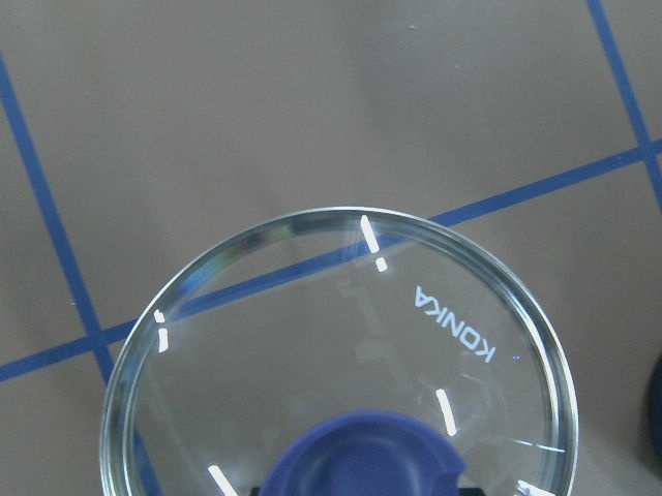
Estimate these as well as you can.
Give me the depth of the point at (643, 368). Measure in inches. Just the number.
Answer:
13.5
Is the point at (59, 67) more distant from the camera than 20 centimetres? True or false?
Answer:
true
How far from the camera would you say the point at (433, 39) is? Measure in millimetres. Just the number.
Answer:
329
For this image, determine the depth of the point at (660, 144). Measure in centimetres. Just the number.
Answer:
34.2
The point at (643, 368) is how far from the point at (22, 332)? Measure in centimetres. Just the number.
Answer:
42.8
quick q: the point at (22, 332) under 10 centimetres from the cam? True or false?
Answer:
false
